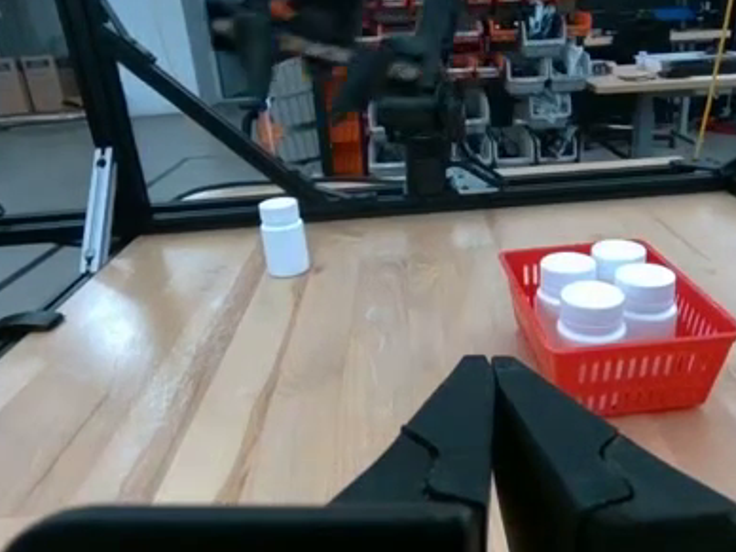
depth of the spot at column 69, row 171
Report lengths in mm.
3934
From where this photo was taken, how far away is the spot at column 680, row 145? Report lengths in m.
3.302
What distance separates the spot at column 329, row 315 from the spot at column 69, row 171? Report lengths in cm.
391.4
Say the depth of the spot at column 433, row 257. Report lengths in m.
0.616
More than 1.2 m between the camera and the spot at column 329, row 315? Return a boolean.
False
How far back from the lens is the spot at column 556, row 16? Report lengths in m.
2.001
